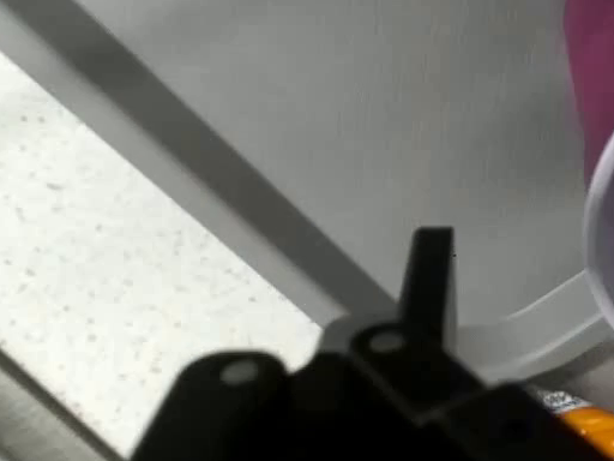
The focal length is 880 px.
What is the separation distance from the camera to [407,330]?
121mm

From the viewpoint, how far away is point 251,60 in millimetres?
277

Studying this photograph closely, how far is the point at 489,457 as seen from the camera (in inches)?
3.47

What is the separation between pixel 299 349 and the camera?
13.47 inches

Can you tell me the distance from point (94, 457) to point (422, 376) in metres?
0.290

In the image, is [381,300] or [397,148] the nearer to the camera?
[397,148]

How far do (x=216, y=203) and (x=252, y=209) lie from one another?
0.48 inches

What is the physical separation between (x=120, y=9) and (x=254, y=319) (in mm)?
123

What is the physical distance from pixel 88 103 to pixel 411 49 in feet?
0.316

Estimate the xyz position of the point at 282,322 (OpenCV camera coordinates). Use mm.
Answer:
(-8, 34, 336)

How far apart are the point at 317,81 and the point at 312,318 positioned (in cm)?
8.4

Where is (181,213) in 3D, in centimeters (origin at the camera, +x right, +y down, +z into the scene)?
(-4.1, -0.6, 31.2)

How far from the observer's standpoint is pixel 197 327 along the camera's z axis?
1.112 ft

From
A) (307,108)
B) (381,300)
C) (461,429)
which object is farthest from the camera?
(381,300)

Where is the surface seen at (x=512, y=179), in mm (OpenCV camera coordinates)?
(70, -17, 294)

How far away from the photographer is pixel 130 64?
277mm

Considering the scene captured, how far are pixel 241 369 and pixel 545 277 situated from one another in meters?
0.219

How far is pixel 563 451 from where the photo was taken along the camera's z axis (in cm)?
8.7

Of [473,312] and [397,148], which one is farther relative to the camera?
[473,312]

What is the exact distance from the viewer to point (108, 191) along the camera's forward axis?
1.014ft

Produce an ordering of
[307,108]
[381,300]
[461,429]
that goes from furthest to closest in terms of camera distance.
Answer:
1. [381,300]
2. [307,108]
3. [461,429]

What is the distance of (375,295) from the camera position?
32.0cm
